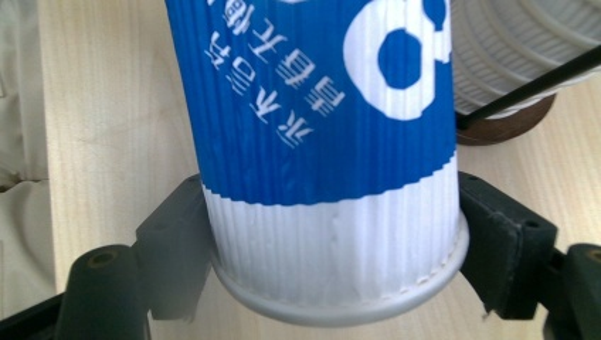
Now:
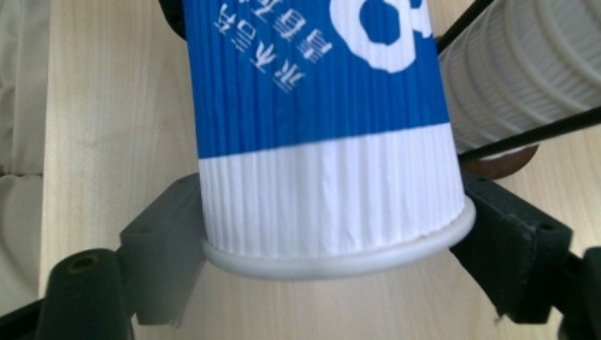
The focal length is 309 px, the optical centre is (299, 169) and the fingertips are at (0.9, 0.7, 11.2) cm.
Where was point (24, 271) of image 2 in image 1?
[45, 267]
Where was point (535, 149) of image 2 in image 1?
[550, 102]
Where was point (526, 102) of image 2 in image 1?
[533, 46]
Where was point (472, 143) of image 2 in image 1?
[479, 102]
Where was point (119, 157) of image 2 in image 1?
[119, 151]
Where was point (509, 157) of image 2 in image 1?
[523, 113]
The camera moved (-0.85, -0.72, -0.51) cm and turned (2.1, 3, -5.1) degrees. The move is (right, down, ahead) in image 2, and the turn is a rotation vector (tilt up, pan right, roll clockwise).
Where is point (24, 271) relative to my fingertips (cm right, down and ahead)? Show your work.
Match in image 1: (45, 267)
Lens distortion: small, but the shift is too small to rely on once the turn is undone
Estimated depth ~ 23.2 cm
Right of the camera ~ -20.8 cm
Down from the camera ~ 7.7 cm
From the fingertips = (right, down, depth) - fingertips = (-20.8, 7.7, 23.2) - (0.9, 0.7, 11.2) = (-21.7, 7.0, 12.0) cm
If I closed now, would that point be between the fingertips? no
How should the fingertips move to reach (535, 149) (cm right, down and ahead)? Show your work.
Match in image 1: (550, 102)
Lens distortion: small
Corrected for the turn = (550, 102) rotated by (-2.1, -3, 5.1) degrees = (527, 137)
Parallax in y = 137 - 149 = -12 px
Pixels from centre = 137 - 169 = -32 px
Depth = (focal length * move down - pixels from centre * move ahead) / parallax = (309 * (-0.72) - (-32) * (-0.51)) / (-12) = (-222.48 - 16.32) / (-12) = -238.8 / (-12) = 19.9 cm
Right of the camera = (x - centre x) * depth / focal length = (535 - 299) * 19.9 / 309 = 15.2 cm
Down from the camera = (y - centre y) * depth / focal length = (149 - 169) * 19.9 / 309 = -1.3 cm
From the fingertips = (right, down, depth) - fingertips = (15.2, -1.3, 19.9) - (0.9, 0.7, 11.2) = (14.3, -2.0, 8.7) cm
If I closed now, would that point be between the fingertips? no
